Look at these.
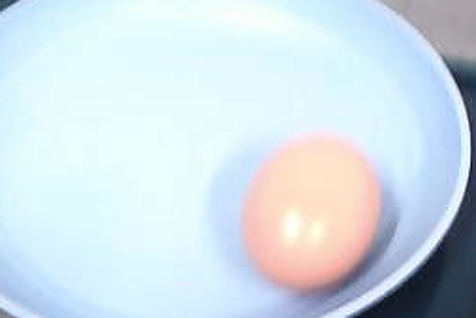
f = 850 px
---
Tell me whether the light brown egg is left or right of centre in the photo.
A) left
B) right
B
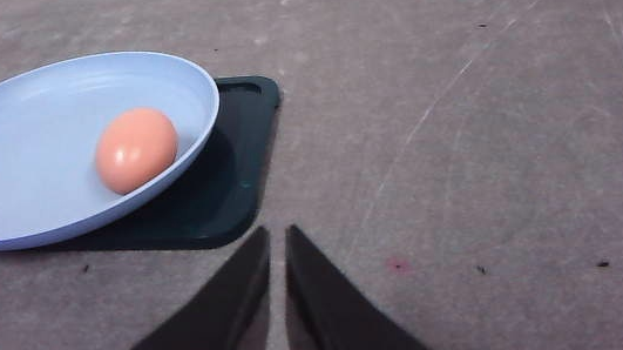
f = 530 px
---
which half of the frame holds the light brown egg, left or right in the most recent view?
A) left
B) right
A
